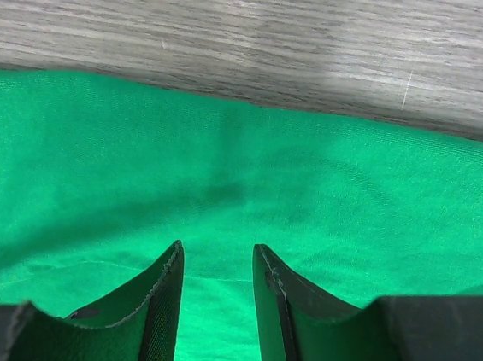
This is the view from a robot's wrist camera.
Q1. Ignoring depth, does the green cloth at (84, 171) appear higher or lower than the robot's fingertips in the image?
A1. higher

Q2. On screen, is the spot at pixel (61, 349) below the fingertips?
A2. yes

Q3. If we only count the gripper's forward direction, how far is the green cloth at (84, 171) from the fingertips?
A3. 1.4 in

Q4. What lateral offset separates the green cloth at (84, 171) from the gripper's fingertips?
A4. 2.6 in left

